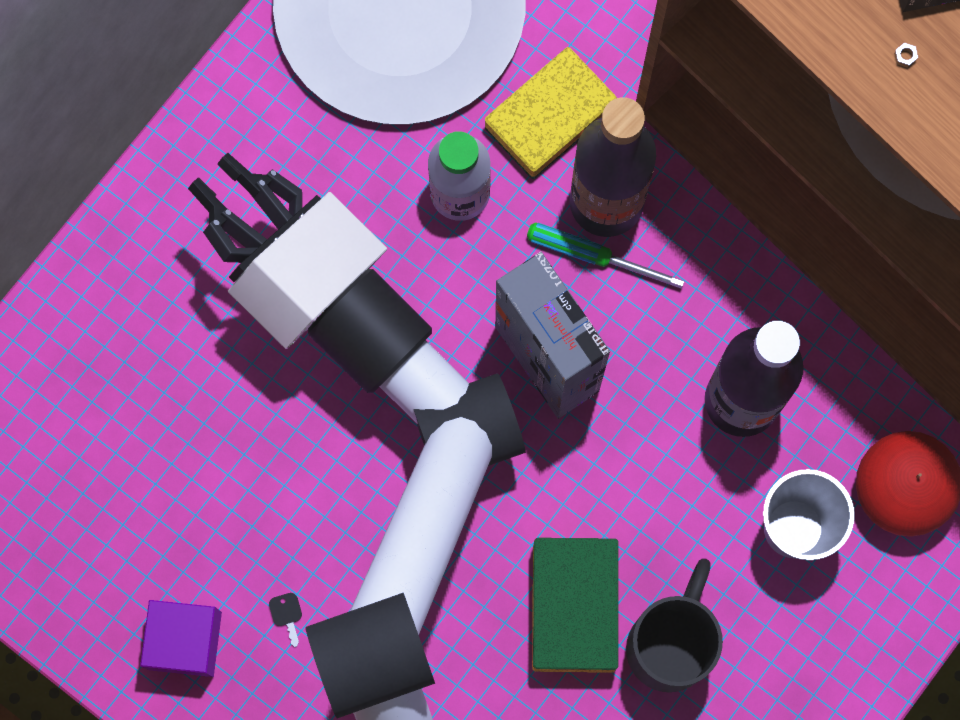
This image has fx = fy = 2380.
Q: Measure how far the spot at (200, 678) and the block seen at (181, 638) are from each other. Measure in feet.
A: 0.2 feet
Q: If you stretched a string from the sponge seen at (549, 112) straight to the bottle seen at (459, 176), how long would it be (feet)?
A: Looks like 0.4 feet.
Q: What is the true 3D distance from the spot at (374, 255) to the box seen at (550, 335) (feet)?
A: About 0.6 feet apart.
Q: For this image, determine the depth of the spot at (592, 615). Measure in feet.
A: About 5.9 feet.
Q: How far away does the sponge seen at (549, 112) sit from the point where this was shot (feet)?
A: Its depth is about 6.2 feet.
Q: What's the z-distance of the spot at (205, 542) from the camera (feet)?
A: Close to 6.1 feet.
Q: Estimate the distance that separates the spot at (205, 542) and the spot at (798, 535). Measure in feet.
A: They're about 1.5 feet apart.
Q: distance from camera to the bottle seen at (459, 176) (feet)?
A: Roughly 6.0 feet.
